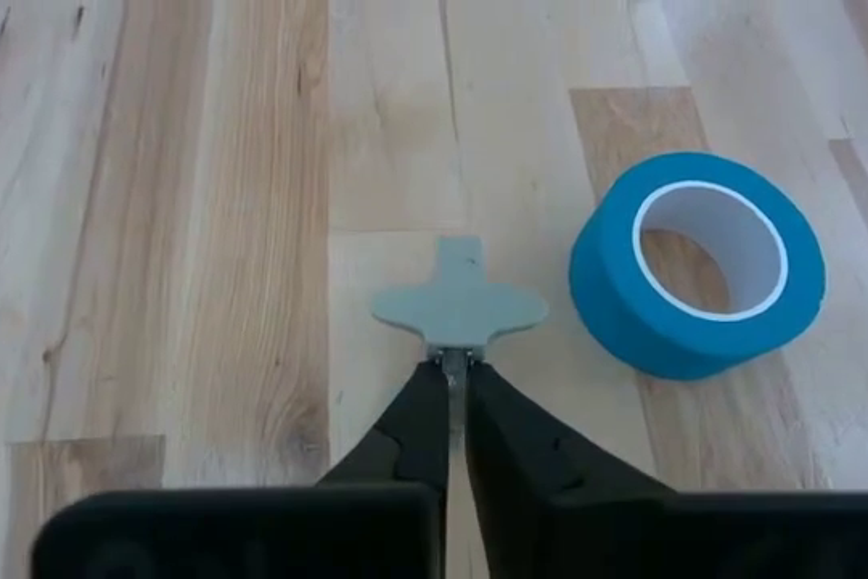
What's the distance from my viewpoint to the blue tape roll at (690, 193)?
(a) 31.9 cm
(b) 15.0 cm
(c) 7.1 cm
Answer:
(b) 15.0 cm
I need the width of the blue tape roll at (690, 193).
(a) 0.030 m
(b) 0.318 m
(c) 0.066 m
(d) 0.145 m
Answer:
(c) 0.066 m
